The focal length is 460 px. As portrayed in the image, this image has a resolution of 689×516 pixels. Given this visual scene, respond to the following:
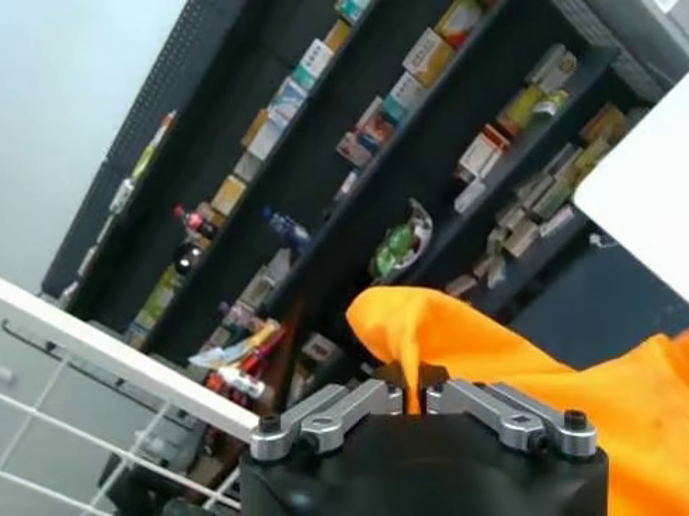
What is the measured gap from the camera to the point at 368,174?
161.6 cm

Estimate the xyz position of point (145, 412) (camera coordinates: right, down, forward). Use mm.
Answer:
(-915, 716, 2200)

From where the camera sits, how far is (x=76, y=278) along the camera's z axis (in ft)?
6.648

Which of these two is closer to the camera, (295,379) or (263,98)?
(263,98)

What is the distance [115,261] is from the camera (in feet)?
6.569

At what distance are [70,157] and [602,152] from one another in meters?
2.011

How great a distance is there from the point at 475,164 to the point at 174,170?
115.9cm

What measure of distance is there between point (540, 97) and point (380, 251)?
0.805m

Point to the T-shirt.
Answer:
(564, 386)

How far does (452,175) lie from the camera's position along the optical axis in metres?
1.822

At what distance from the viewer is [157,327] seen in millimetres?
2003

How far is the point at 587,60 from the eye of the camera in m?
1.499

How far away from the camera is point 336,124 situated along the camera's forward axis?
1.770 metres

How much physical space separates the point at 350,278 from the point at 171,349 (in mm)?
926

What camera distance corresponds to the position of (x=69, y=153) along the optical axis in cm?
183.1

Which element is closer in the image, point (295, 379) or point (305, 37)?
point (305, 37)

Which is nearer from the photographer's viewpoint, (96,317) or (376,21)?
(376,21)

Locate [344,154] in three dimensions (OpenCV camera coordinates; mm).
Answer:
(4, -395, 1784)
